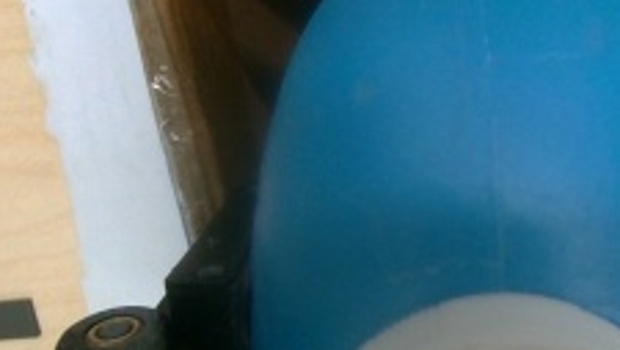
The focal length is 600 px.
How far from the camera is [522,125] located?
0.224ft

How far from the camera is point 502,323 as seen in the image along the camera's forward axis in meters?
0.06

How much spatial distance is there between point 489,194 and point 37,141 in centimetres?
29.1

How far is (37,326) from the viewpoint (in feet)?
1.11

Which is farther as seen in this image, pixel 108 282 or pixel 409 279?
pixel 108 282

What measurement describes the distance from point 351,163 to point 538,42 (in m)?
0.03

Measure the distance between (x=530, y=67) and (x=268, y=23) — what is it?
0.08 m

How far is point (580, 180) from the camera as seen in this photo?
6.6cm

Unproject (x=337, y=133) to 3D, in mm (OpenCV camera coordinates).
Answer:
(4, -5, 75)

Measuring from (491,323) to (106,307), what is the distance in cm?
28.1

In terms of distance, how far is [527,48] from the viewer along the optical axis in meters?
0.07

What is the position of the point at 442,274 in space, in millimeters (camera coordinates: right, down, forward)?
(15, 11, 67)

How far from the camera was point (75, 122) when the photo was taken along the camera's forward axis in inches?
11.45

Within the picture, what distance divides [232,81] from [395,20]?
47 mm

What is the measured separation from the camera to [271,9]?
14.1cm

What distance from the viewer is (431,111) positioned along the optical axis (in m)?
0.07

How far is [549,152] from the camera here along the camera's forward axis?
2.65 inches

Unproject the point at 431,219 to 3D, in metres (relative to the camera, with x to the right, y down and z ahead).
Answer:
(0.014, 0.005, 0.068)

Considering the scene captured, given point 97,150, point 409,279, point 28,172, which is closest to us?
point 409,279

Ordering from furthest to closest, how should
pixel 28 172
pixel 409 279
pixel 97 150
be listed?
pixel 28 172 → pixel 97 150 → pixel 409 279

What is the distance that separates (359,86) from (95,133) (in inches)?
9.39

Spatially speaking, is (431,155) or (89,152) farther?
(89,152)
